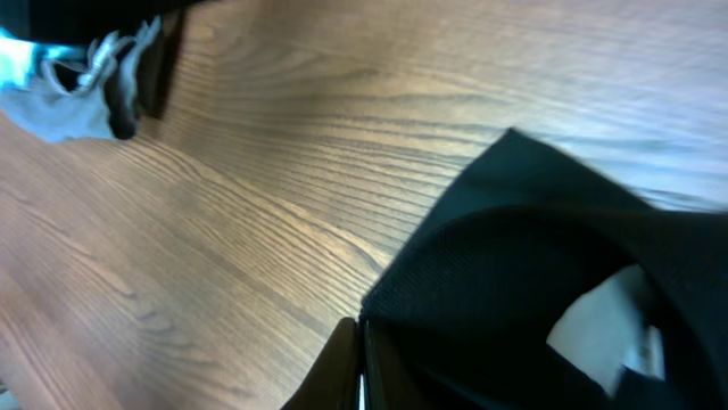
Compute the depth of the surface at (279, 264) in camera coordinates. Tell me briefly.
Roughly 30.3 centimetres from the viewpoint.
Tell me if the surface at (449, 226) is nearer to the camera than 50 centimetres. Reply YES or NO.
YES.
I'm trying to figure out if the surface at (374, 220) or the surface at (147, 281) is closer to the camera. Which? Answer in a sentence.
That would be the surface at (374, 220).
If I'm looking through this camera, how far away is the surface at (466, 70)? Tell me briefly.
23.8 centimetres, roughly.
